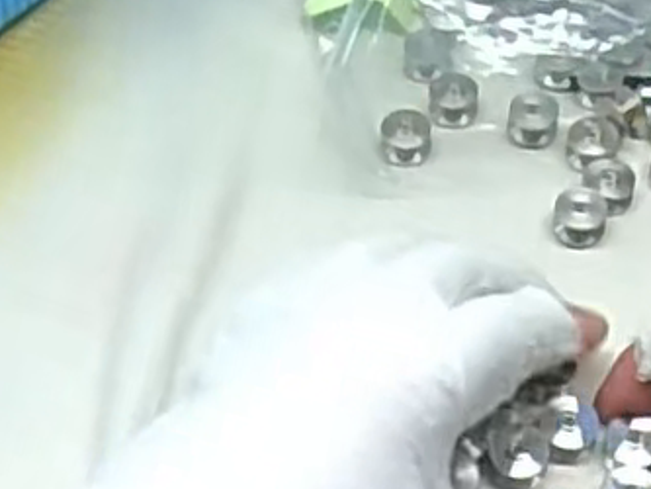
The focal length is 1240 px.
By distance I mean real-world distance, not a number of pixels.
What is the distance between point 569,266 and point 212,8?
0.147 metres

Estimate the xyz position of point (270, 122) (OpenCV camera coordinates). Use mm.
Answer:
(-16, -36, 374)

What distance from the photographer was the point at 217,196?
0.360 meters

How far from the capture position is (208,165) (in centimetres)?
36.7

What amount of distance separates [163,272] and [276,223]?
0.035 m

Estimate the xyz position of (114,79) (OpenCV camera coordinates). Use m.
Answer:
(-0.065, -0.051, 0.393)

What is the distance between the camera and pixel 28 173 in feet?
1.222

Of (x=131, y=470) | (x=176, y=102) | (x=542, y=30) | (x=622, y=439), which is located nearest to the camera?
(x=131, y=470)

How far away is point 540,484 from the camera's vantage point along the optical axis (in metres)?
0.307

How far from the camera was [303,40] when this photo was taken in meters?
0.391

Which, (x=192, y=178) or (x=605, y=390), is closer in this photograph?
(x=605, y=390)

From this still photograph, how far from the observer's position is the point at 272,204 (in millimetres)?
358

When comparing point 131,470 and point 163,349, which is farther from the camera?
point 163,349

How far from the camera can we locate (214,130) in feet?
1.229

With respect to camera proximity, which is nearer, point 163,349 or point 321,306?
point 321,306

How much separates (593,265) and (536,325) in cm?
6.4

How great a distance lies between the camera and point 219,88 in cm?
38.4

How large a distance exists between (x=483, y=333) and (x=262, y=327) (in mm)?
54

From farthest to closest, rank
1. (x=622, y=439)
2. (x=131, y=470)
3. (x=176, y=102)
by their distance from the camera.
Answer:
(x=176, y=102)
(x=622, y=439)
(x=131, y=470)

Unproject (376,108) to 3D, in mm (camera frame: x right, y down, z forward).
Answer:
(15, -41, 375)

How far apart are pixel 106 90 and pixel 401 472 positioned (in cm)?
18.7

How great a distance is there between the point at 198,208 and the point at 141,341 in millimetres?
46

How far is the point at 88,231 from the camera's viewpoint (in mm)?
356
